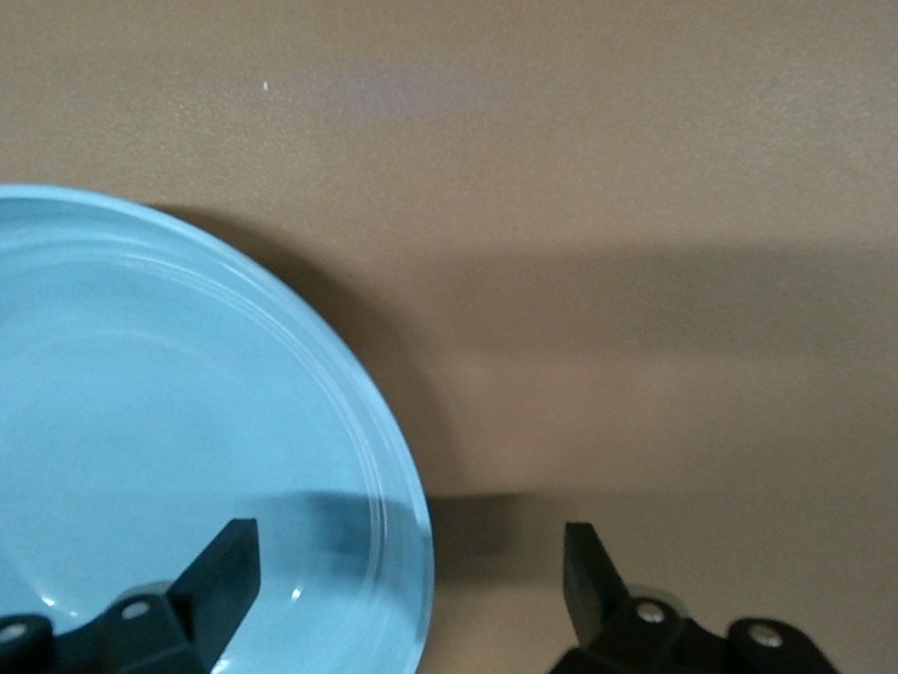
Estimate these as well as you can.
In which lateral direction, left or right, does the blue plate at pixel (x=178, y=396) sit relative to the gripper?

I'd say left.

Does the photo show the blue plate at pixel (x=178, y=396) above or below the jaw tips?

The blue plate at pixel (x=178, y=396) appears above the jaw tips in the photo.

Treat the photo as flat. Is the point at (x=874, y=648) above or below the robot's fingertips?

In the photo, the point at (x=874, y=648) is below the robot's fingertips.

